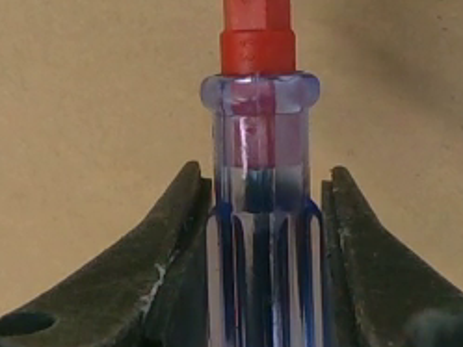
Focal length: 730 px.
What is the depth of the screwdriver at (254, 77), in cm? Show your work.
True span ≈ 1.9 cm
Opposite edges: (204, 79), (312, 76)
Apparent span = √((312 − 204)² + (79 − 76)²) = 108 px
Depth = focal length × true span / apparent span = 730 × 1.9 / 108 = 12.8 cm
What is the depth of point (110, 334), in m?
0.064
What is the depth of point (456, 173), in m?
0.188
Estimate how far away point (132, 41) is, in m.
0.193
